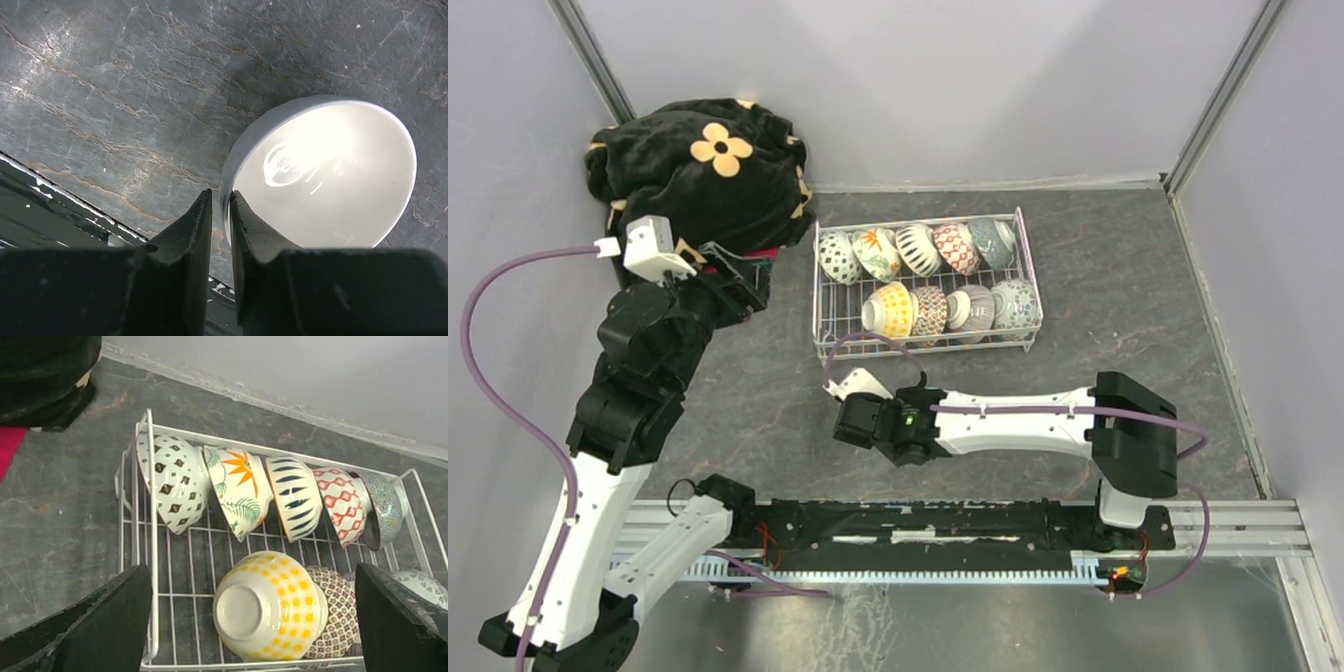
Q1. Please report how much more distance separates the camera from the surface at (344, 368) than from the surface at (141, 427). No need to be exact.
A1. About 22 centimeters

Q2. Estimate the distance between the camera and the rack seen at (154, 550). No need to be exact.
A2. About 40 centimeters

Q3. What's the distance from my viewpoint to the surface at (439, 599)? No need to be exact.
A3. About 53 centimeters

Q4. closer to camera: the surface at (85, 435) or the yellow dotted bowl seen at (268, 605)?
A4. The yellow dotted bowl seen at (268, 605)

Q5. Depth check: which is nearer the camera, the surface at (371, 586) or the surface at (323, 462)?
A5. The surface at (371, 586)

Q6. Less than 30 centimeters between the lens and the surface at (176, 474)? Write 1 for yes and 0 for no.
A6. 0

